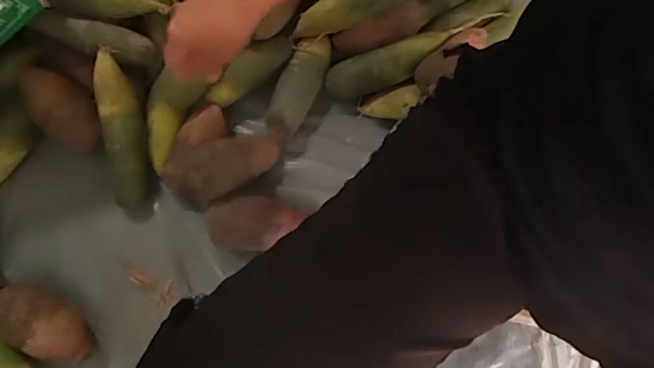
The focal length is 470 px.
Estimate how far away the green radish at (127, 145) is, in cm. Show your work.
Endpoints: (106, 48), (141, 221)
Real size ≈ 25.1 cm
Size in the image = √((141 − 106)² + (221 − 48)²) = 177 px
Depth = focal length × real size / size in the image = 470 × 25.1 / 177 = 66.6 cm
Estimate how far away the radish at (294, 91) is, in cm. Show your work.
Endpoints: (325, 35), (278, 131)
Real size ≈ 16.0 cm
Size in the image = √((325 − 278)² + (131 − 35)²) = 107 px
Depth = focal length × real size / size in the image = 470 × 16.0 / 107 = 70.3 cm
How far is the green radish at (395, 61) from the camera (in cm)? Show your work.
Endpoints: (324, 79), (449, 35)
Real size ≈ 19.8 cm
Size in the image = √((449 − 324)² + (79 − 35)²) = 133 px
Depth = focal length × real size / size in the image = 470 × 19.8 / 133 = 70.0 cm
